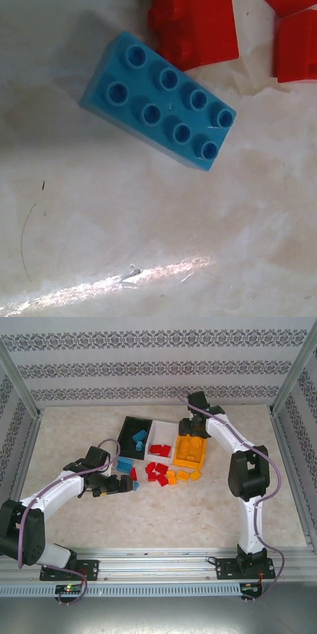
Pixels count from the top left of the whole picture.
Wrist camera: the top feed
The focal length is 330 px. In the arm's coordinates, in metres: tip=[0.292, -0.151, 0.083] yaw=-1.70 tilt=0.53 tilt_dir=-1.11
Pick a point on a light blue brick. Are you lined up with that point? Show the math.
Light blue brick: pixel (158, 102)
Spot straight below the gripper: (91, 244)
Offset right in the image ≈ 0.024 m
Offset up in the image ≈ 0.065 m
Image right, in the arm's axes = (cos(yaw), sin(yaw)) = (cos(-1.70), sin(-1.70)) = (-0.129, -0.992)
Image up, in the arm's axes = (-sin(yaw), cos(yaw)) = (0.992, -0.129)
Move = offset right · image right + offset up · image up = 0.024 · (-0.129, -0.992) + 0.065 · (0.992, -0.129) = (0.061, -0.032) m
Goal = tip + move = (0.292, -0.151) + (0.061, -0.032) = (0.353, -0.183) m
Length of the move = √(0.061² + (-0.032)²) = 0.069 m
Lined up (within 0.02 m)? 0.069 ≥ 0.02, so no
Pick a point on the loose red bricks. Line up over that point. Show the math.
Loose red bricks: pixel (195, 27)
Spot straight below the gripper: (91, 244)
Offset right in the image ≈ 0.033 m
Offset up in the image ≈ 0.092 m
Image right, in the arm's axes = (cos(yaw), sin(yaw)) = (cos(-1.70), sin(-1.70)) = (-0.129, -0.992)
Image up, in the arm's axes = (-sin(yaw), cos(yaw)) = (0.992, -0.129)
Move = offset right · image right + offset up · image up = 0.033 · (-0.129, -0.992) + 0.092 · (0.992, -0.129) = (0.087, -0.045) m
Goal = tip + move = (0.292, -0.151) + (0.087, -0.045) = (0.379, -0.196) m
Length of the move = √(0.087² + (-0.045)²) = 0.098 m
Lined up before moving (within 0.02 m)? 0.098 ≥ 0.02, so no
